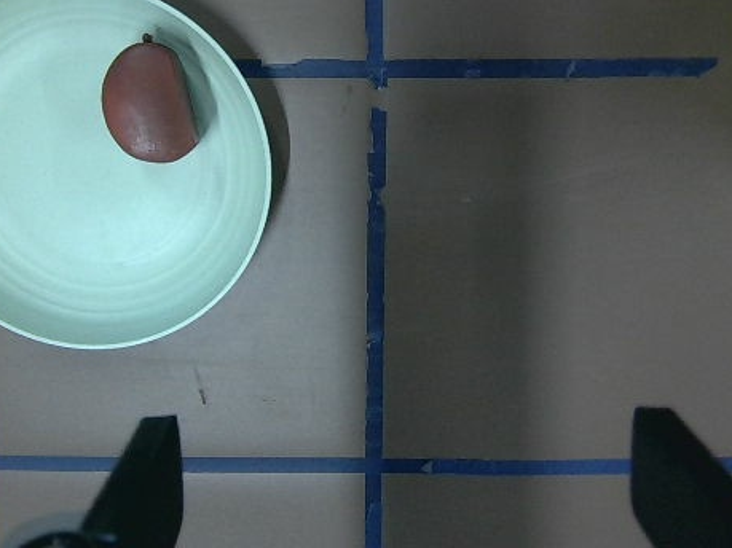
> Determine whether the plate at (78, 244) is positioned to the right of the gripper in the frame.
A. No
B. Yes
A
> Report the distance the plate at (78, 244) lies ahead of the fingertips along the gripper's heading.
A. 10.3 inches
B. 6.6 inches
A
